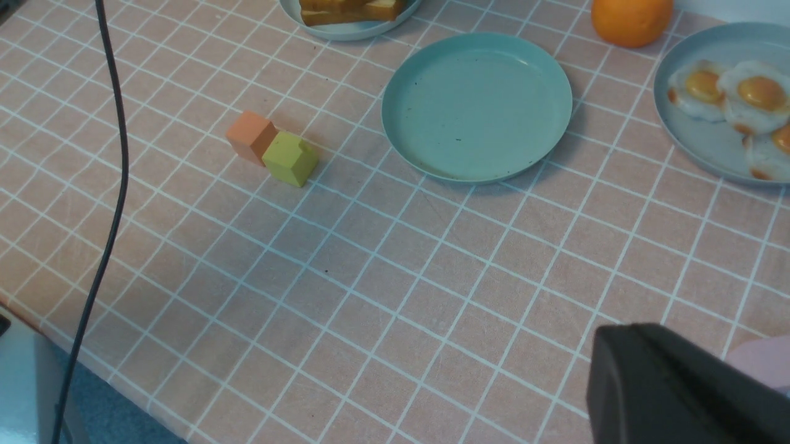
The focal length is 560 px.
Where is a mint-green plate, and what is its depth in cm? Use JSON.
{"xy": [478, 102], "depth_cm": 58.0}
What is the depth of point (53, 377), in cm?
50.3
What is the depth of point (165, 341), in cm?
50.2
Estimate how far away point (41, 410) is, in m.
0.48
